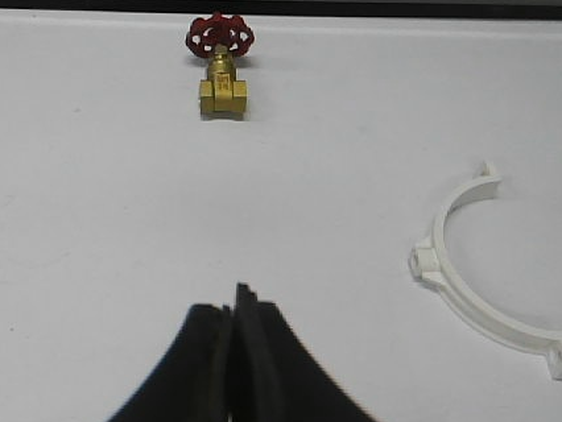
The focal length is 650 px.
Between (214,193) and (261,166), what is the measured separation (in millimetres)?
42

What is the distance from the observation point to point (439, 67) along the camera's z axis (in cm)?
53.9

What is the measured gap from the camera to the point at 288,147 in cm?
46.6

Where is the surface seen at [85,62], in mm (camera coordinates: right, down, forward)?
(-152, -115, 492)

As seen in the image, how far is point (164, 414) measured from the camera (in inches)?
3.15

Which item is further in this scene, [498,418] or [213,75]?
[213,75]

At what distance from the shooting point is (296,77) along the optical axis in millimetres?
511

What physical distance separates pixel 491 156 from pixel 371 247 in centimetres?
13.0

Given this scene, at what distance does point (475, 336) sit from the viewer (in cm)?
39.4

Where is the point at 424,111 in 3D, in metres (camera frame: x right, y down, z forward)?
(0.109, -0.076, 0.506)

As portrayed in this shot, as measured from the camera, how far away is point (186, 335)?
107mm

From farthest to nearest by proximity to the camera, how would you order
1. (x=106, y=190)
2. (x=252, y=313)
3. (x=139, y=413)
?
1. (x=106, y=190)
2. (x=252, y=313)
3. (x=139, y=413)

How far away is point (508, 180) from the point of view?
474 mm

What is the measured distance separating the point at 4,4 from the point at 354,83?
0.970ft

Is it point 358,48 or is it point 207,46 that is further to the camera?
point 358,48

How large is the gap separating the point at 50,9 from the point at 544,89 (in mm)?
407

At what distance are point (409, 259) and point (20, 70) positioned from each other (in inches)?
12.46

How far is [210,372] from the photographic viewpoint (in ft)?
0.31

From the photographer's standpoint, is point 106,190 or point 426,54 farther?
point 426,54

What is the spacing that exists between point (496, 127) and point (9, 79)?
36.8cm

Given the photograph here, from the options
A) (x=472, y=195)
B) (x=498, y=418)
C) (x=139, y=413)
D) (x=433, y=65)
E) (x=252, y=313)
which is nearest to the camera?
(x=139, y=413)

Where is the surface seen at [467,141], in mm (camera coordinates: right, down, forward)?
(137, -51, 492)

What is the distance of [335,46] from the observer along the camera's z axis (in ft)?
1.77
